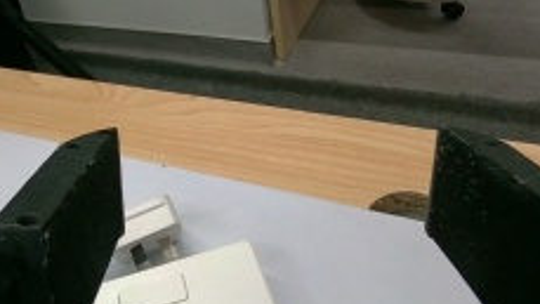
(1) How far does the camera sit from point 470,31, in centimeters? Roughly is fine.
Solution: 159 centimeters
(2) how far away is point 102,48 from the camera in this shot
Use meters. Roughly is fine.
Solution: 1.75 meters
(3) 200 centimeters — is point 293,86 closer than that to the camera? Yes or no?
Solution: yes
